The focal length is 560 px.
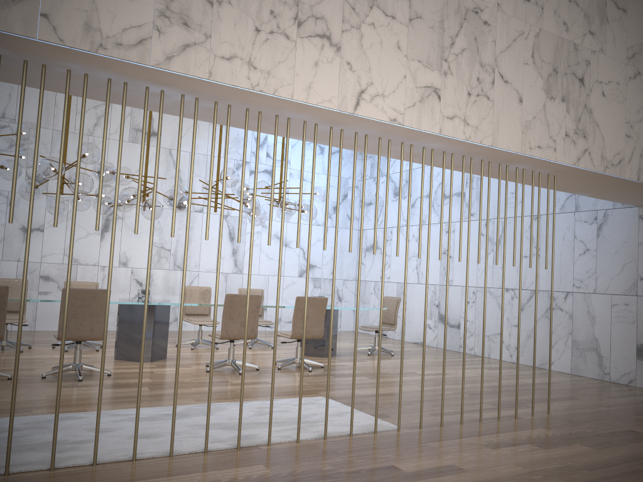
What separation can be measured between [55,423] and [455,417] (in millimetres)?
3524

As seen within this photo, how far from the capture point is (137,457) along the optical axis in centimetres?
364

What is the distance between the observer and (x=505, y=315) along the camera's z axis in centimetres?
969

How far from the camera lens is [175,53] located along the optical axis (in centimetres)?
354

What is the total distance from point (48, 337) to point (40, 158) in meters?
3.37

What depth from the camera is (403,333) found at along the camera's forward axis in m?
4.72

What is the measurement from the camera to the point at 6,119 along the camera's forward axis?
396 inches

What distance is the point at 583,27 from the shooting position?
223 inches

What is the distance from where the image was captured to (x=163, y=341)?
7.75 m

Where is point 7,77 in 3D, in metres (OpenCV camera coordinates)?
(-2.15, -1.12, 3.82)

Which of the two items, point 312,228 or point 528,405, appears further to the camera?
point 312,228

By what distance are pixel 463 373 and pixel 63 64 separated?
4040 millimetres

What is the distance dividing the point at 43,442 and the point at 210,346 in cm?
555

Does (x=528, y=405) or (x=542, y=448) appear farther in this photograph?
(x=528, y=405)

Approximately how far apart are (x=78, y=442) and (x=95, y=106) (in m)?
8.51

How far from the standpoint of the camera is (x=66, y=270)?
10477mm

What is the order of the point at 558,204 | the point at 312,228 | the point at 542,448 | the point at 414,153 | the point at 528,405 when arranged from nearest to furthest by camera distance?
the point at 542,448, the point at 414,153, the point at 528,405, the point at 558,204, the point at 312,228

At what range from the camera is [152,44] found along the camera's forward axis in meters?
3.46

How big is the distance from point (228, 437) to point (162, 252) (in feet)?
25.5

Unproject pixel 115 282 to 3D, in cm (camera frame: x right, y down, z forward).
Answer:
(-404, 81, 1091)

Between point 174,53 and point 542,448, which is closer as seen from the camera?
point 174,53

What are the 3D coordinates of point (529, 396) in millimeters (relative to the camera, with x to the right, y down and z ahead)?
(2440, 1827, 6548)

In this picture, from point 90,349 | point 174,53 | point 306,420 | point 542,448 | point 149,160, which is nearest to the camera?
point 174,53
